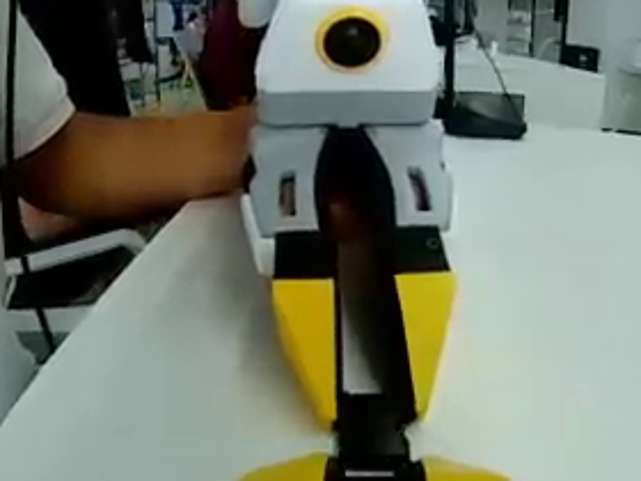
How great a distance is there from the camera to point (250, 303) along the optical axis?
0.222 m

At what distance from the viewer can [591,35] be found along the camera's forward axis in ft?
12.972

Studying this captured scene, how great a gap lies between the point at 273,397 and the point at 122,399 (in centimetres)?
5.7

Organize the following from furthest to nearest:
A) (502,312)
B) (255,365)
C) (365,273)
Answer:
(365,273) > (502,312) > (255,365)

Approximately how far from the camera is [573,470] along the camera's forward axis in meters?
0.120

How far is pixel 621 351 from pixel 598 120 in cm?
212.3

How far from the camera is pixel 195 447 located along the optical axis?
0.142 metres

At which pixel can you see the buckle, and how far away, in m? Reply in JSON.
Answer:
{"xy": [367, 436], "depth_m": 0.137}

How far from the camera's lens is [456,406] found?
0.499ft

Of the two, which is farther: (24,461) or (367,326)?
(367,326)

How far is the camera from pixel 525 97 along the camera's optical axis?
1.941 m

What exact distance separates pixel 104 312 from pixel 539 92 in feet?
6.926

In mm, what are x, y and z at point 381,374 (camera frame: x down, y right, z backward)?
(49, 21, -170)

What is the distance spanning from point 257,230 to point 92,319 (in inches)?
3.89

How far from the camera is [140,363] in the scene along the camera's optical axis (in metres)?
0.183

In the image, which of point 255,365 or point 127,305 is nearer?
point 255,365

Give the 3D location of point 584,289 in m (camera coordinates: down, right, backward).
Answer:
(0.024, 0.131, -0.215)

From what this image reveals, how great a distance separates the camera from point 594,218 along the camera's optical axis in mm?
299
